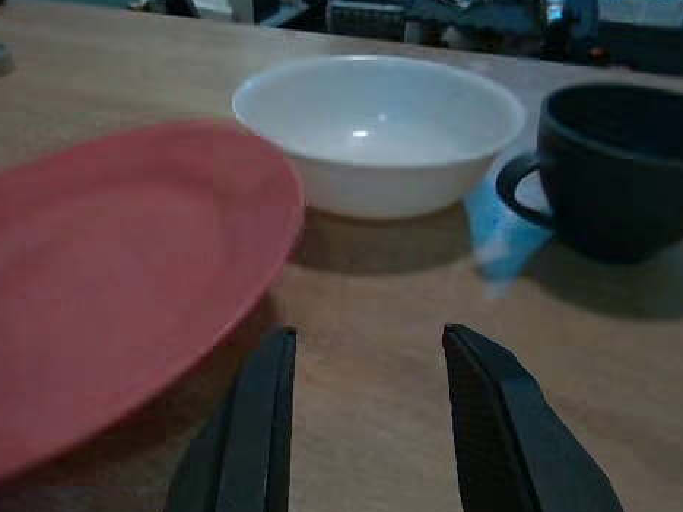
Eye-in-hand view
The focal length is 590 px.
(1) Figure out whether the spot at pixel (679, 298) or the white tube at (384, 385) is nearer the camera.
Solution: No white tube in view, so I can't say.
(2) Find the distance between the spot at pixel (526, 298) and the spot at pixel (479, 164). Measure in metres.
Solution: 0.068 m.
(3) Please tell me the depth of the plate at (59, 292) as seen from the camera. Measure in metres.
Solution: 0.246 m.
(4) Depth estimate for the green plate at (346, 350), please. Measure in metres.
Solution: I can't tell, because I don't see any green plate.
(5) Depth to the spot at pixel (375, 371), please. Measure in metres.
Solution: 0.235 m.
